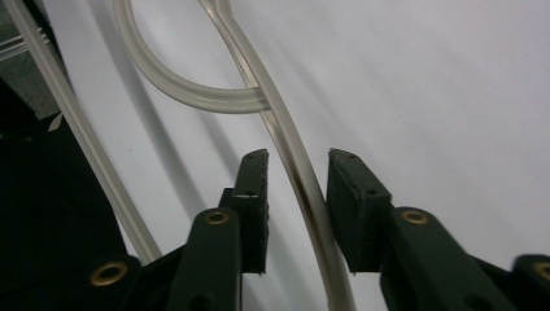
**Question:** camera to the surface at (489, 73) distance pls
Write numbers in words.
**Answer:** Twenty-one centimetres

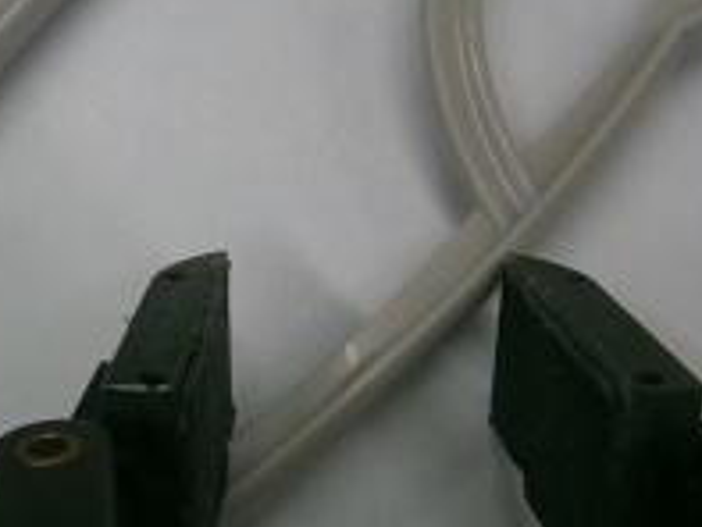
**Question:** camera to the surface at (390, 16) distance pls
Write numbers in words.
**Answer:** Thirteen centimetres

